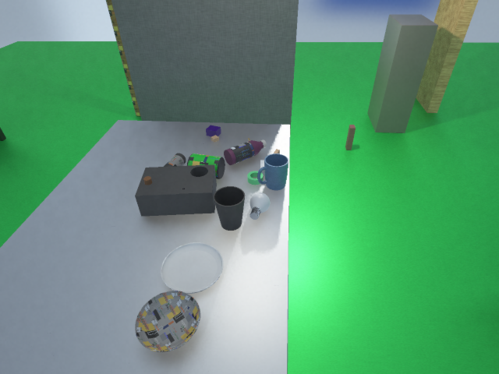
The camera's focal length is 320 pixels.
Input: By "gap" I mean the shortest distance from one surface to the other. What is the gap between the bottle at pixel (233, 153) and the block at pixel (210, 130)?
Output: about 16.2 cm
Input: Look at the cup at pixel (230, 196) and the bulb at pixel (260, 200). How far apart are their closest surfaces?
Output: about 1.9 cm
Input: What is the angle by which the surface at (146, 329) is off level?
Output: about 44°
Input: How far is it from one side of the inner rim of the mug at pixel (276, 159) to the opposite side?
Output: about 6.8 cm
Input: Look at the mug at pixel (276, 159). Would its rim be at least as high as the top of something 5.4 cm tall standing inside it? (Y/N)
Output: Y
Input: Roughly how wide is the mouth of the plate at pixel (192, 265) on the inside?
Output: about 14.5 cm
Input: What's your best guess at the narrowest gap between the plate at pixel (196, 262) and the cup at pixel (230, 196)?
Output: about 7.4 cm
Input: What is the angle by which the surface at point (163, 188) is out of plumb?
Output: about 90°
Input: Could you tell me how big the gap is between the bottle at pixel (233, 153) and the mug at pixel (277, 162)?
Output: about 12.5 cm
